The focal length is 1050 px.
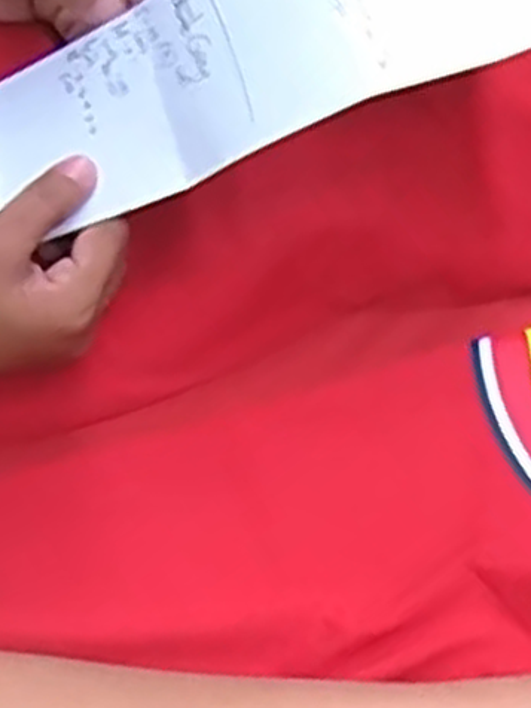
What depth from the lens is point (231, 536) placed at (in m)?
0.447

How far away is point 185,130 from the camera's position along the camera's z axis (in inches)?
16.45

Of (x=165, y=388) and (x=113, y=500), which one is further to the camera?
(x=165, y=388)

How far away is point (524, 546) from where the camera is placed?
1.446ft

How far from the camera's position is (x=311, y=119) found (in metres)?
0.387

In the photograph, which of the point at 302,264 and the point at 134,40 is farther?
the point at 302,264

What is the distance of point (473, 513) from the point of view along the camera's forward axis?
17.87 inches

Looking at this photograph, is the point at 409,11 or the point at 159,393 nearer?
the point at 409,11

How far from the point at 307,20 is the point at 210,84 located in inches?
1.75

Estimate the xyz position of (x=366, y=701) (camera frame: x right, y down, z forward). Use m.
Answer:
(0.030, 0.105, 0.324)

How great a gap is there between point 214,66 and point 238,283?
0.356 ft

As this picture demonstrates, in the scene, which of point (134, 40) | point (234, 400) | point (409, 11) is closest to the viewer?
point (409, 11)

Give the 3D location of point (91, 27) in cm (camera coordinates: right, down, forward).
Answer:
(-7.3, -13.6, 43.5)

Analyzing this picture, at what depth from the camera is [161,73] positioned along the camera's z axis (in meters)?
0.422

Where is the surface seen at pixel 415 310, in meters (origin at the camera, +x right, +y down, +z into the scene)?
(0.071, -0.021, 0.513)

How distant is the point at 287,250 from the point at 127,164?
8.9cm

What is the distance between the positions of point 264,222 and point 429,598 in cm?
17.4

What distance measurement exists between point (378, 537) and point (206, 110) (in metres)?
0.190

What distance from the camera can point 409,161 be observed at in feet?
1.598

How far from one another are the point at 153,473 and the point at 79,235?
10.8 centimetres

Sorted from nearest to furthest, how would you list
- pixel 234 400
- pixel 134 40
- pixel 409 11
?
pixel 409 11 → pixel 134 40 → pixel 234 400

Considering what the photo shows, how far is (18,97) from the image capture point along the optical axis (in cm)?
45.4

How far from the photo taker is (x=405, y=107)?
0.479 metres
